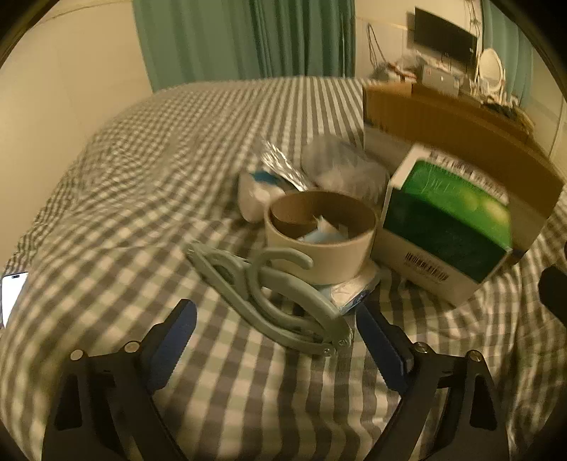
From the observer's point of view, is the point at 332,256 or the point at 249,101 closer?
the point at 332,256

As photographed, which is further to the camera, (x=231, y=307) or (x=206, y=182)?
(x=206, y=182)

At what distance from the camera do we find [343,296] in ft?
0.442

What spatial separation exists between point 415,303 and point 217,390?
14.0cm

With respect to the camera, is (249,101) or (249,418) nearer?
(249,418)

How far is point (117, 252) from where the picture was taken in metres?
0.124

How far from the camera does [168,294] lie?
4.84 inches

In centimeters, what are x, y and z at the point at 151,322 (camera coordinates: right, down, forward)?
(-7.0, 4.5, 10.3)

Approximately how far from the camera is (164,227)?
17.8cm

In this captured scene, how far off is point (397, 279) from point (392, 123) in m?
0.135

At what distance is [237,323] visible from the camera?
0.133 m

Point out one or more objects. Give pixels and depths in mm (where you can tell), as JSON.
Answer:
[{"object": "lit phone", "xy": [11, 296]}, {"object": "pale green folding hanger", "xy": [269, 301]}, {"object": "small white-and-blue packet", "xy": [349, 294], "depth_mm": 136}, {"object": "crumpled clear bag", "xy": [345, 170]}, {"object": "small white tub", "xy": [253, 197], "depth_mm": 186}, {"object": "checked bed", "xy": [106, 248], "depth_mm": 125}]

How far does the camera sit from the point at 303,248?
0.417ft

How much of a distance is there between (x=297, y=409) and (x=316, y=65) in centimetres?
239.6

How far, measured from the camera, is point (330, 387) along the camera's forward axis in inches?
4.55

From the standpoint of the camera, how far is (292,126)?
0.318 metres

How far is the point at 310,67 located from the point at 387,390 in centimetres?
237.7

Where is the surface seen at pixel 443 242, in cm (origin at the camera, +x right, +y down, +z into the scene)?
(10.2, 0.0, 10.4)
